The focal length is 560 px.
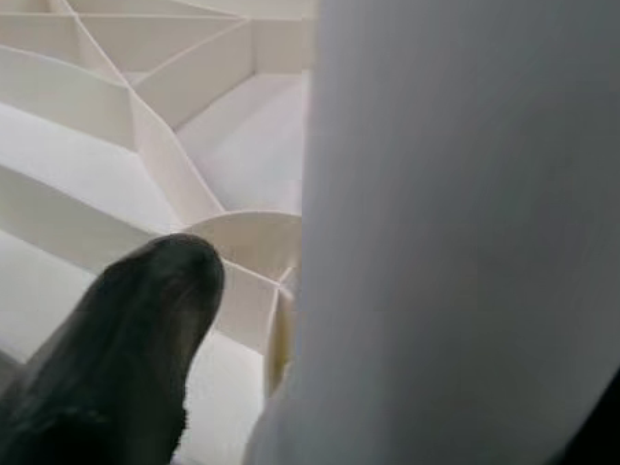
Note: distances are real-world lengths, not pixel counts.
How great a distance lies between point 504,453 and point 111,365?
0.140ft

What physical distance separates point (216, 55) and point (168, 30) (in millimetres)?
34

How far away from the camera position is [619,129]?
4.2 cm

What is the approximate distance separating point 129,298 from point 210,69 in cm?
20.1

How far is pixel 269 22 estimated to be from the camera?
0.266m

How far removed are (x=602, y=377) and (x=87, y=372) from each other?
0.054 m

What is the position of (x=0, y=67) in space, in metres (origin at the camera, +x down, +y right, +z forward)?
(-0.071, -0.134, 0.228)

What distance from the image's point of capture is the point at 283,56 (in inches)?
10.67

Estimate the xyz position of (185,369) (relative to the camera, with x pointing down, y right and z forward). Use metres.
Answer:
(0.019, -0.017, 0.076)

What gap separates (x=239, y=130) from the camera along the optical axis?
0.224 m

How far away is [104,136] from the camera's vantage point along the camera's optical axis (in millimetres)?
215

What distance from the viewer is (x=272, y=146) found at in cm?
21.7

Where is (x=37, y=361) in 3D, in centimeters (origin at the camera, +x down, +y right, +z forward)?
(1.4, -3.0, 5.9)

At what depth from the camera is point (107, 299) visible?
0.217 ft

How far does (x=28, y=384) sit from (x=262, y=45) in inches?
9.37

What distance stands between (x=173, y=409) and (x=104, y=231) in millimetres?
87

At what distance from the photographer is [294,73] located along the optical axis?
0.903 feet

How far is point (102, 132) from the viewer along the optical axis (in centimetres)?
21.5
